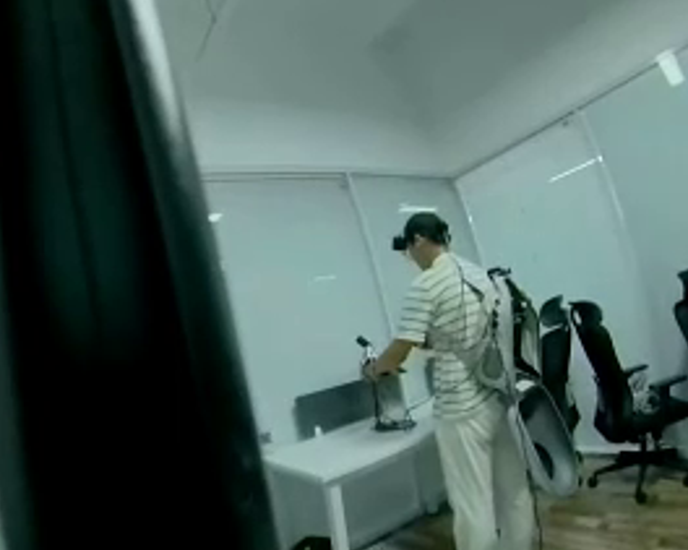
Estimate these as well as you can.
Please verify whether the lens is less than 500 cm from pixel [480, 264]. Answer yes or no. Yes
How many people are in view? One person
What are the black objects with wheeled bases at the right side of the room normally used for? Sitting on
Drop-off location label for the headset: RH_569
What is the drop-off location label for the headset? The headset's drop-off location label is RH_569.
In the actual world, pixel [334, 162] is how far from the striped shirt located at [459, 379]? 167 cm
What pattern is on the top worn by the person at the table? The top has horizontal stripes.
